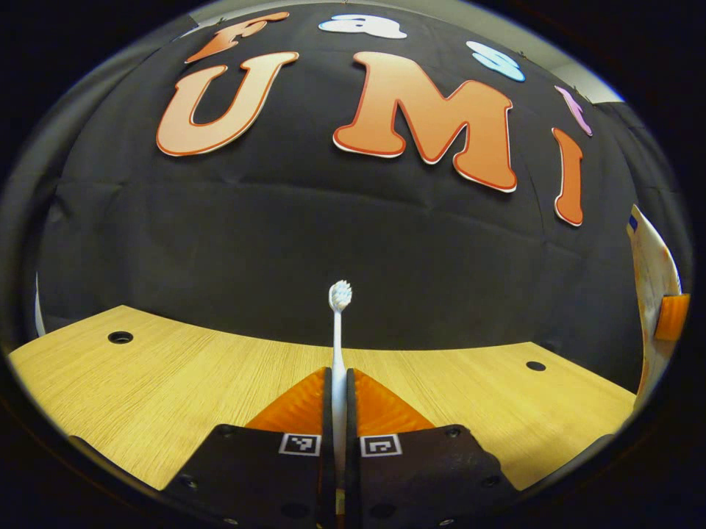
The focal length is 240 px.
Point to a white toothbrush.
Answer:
(338, 324)

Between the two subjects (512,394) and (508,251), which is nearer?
(512,394)

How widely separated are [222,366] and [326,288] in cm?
23.9

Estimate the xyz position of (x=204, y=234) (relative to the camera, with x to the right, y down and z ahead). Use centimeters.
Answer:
(-26.6, -6.4, 35.9)

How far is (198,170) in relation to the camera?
329 mm

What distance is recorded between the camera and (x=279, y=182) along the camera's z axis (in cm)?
35.1

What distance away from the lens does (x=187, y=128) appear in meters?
0.30

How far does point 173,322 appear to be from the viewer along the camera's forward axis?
15.26 inches

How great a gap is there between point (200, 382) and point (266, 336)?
0.597ft

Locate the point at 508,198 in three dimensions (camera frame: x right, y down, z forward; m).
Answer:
(0.328, -0.158, 0.396)

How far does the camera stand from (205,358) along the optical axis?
0.31 metres

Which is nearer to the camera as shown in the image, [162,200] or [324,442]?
[324,442]

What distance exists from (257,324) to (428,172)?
0.45 m

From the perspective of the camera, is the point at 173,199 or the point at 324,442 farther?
the point at 173,199

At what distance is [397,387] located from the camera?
1.086 ft

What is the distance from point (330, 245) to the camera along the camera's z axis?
1.267ft

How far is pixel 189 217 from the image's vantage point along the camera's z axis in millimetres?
348

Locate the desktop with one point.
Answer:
(178, 382)

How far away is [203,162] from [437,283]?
0.51 m

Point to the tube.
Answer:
(650, 294)
